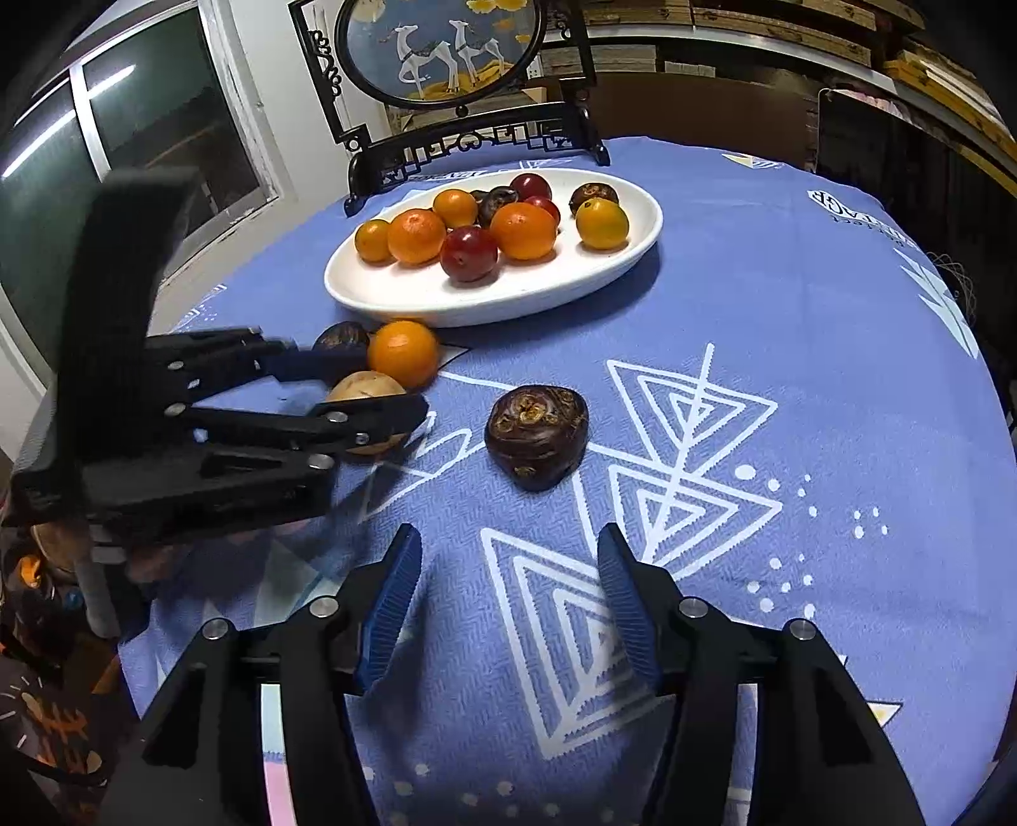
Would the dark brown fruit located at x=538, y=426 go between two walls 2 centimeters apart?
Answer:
no
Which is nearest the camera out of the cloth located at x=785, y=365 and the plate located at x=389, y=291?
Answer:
Going with the cloth.
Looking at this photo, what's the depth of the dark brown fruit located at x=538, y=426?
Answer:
It's roughly 14.6 centimeters from the lens.
